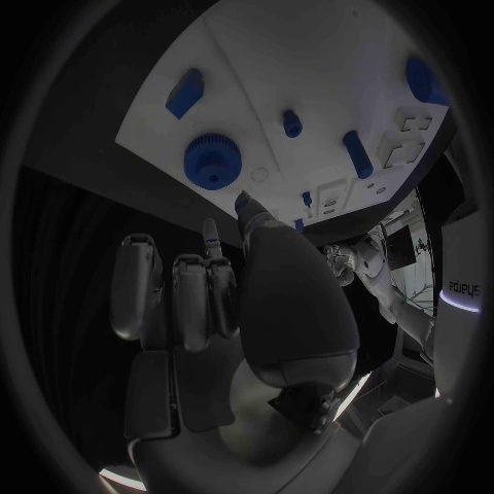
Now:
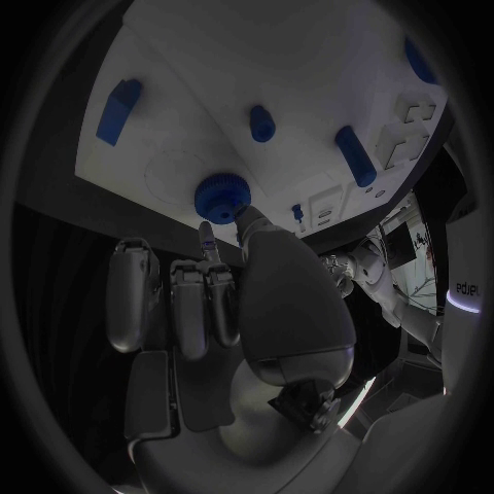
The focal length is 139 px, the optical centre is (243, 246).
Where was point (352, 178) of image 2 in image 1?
[355, 173]
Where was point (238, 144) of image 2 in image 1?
[270, 136]
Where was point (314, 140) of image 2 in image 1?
[326, 139]
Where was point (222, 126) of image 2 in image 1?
[262, 121]
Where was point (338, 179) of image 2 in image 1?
[343, 173]
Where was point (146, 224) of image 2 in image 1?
[172, 198]
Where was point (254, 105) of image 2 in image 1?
[287, 109]
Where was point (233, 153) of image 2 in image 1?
[262, 142]
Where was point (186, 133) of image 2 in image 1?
[229, 121]
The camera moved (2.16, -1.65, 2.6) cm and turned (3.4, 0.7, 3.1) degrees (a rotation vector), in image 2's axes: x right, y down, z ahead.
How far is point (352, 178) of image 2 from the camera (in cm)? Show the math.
Same point in image 1: (355, 173)
Lens distortion: too large to triangulate
Estimated depth ≈ 15.0 cm
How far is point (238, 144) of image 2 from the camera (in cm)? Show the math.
Same point in image 1: (270, 136)
Lens distortion: too large to triangulate
Estimated depth ≈ 8.3 cm
